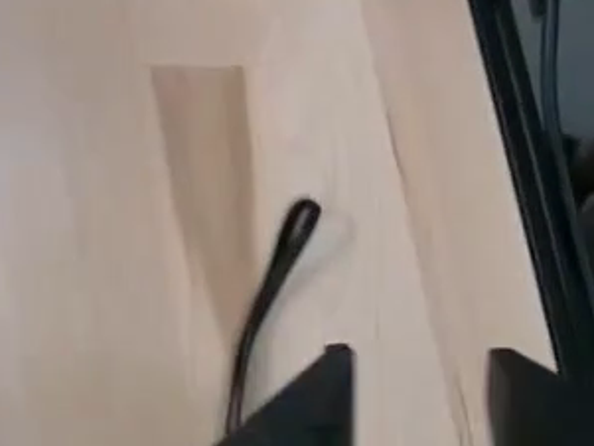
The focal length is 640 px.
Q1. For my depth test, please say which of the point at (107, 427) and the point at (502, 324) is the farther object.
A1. point at (502, 324)

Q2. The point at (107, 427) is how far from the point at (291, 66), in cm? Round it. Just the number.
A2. 14

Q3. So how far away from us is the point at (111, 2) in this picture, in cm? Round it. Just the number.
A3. 23

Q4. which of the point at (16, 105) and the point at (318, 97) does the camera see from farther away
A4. point at (318, 97)

